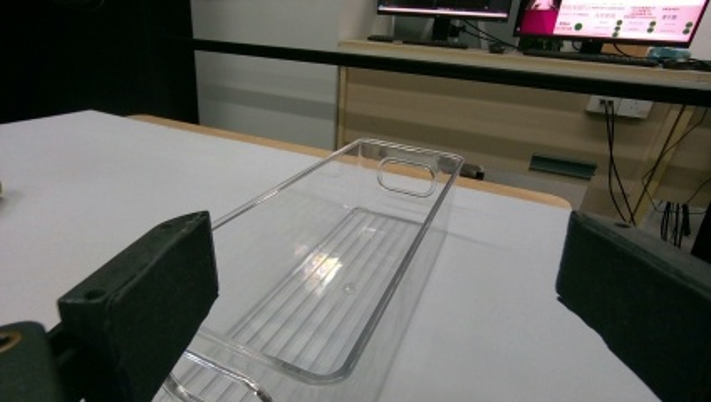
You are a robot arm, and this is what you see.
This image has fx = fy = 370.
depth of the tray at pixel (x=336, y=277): 27cm.
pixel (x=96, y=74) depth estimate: 137cm.
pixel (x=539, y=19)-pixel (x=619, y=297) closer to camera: Pixel (x=619, y=297).
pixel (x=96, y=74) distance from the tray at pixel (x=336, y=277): 157cm.
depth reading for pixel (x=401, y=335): 20cm.
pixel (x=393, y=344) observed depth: 18cm.
